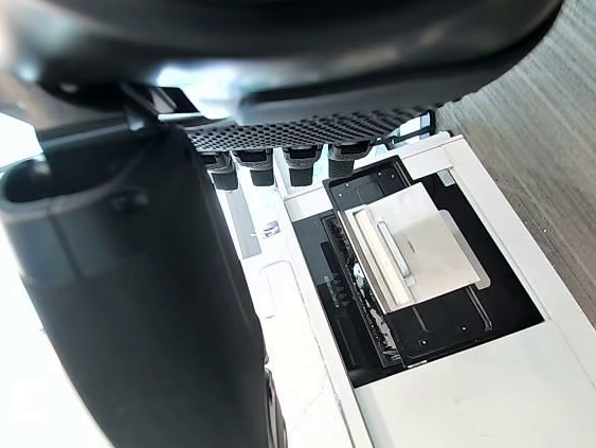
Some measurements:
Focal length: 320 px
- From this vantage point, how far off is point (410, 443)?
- about 85.9 cm
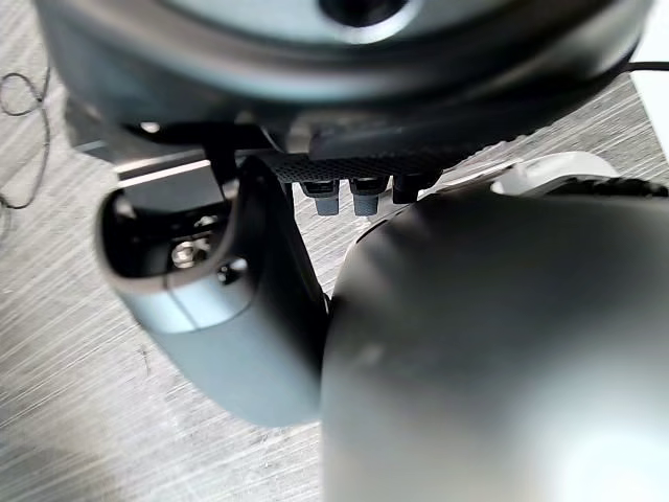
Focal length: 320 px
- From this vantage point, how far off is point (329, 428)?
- about 6.7 cm
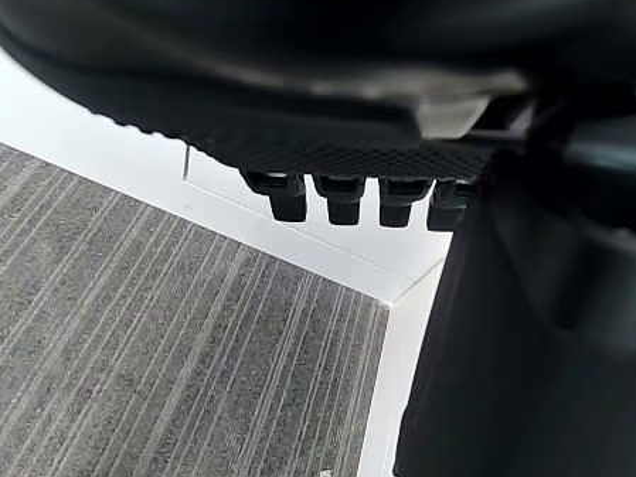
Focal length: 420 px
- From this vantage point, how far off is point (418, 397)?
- about 6.1 cm
